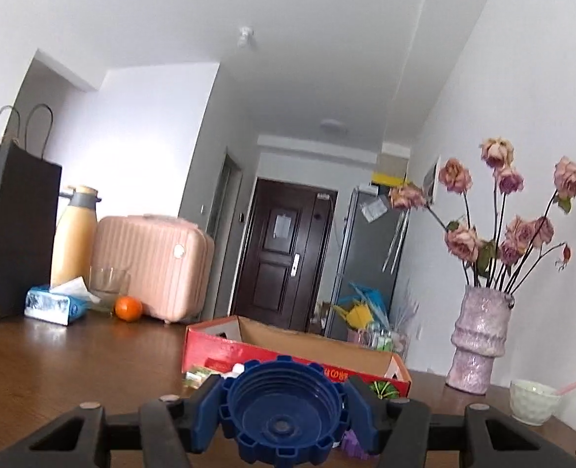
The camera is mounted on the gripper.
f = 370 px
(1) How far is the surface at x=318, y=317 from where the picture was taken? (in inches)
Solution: 178.7
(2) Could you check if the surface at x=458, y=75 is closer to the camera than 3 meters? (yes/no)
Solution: yes
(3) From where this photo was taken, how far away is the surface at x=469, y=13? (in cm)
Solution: 165.0
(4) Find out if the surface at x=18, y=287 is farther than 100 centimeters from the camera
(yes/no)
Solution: no
